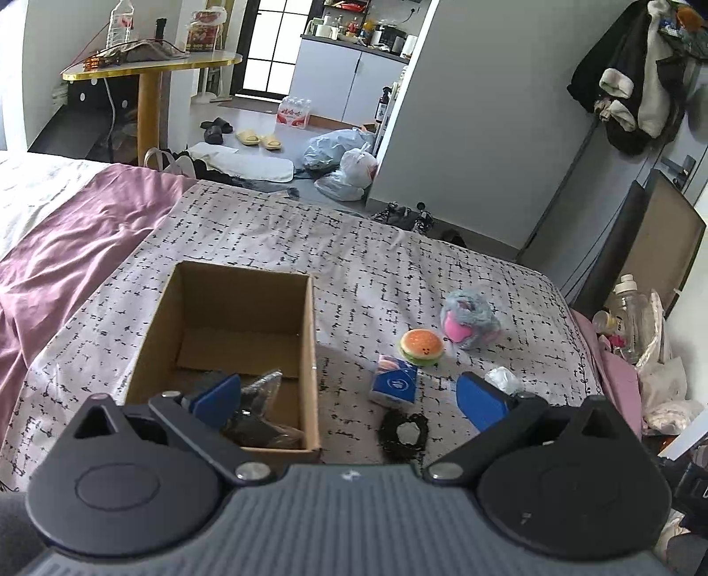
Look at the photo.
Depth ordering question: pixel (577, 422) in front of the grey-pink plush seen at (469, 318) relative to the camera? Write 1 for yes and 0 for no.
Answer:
1
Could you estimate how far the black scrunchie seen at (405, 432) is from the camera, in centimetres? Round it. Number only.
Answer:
33
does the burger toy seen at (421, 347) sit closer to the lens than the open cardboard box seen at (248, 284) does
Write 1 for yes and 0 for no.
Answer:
0
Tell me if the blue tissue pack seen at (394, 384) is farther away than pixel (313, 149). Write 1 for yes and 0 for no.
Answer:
0
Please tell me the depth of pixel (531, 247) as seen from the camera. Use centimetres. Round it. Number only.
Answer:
162
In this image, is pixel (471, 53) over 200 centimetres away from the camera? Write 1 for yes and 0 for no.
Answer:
0
